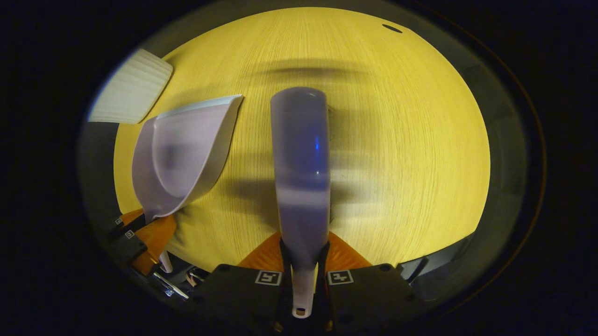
<question>I'm trying to tell which is farther from the camera, point 222,162 or point 289,169.</question>
<answer>point 222,162</answer>
<question>Is the separation between point 379,90 and the camera under 8 centimetres?</question>
<answer>No</answer>
<question>Please give distance of point 222,162 from point 400,246. (Unit: centimetres) Leave out the unit.</question>
<answer>23.2</answer>
<question>the depth at point 340,229 in centimetres? Leave out the unit.</question>
<answer>13.8</answer>
